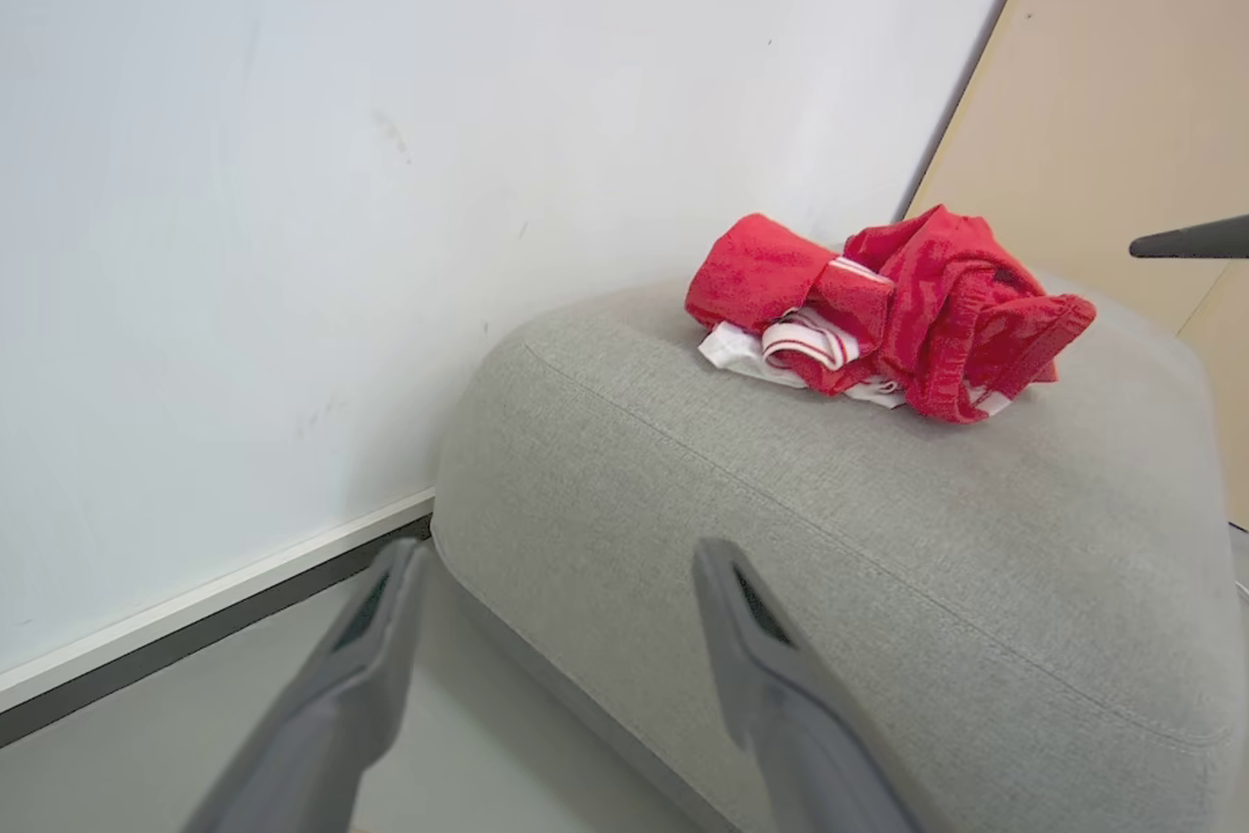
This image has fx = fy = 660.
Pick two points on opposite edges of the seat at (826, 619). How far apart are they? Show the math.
Real size ≈ 55.5 cm
Edge pixels: (465, 607), (1243, 634)
Size in pixels = √((1243 - 465)² + (634 - 607)²) = 778 px
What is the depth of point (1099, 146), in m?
1.150
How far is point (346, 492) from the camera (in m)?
0.664
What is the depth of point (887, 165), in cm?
128.9
